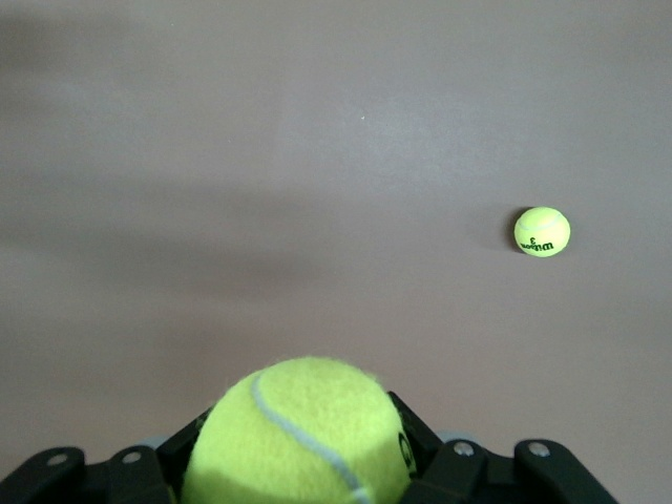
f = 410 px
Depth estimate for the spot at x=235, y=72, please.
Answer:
~0.529 m
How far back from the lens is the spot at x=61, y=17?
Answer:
~0.512 m
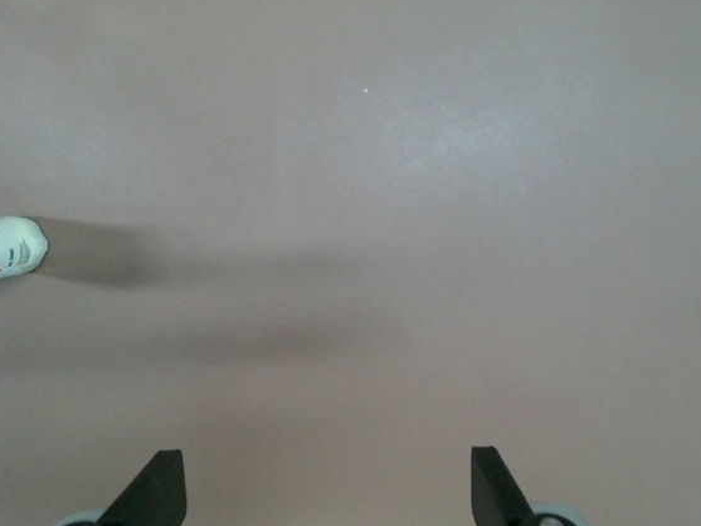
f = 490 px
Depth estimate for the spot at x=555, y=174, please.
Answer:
~0.588 m
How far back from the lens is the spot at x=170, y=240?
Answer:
~0.621 m
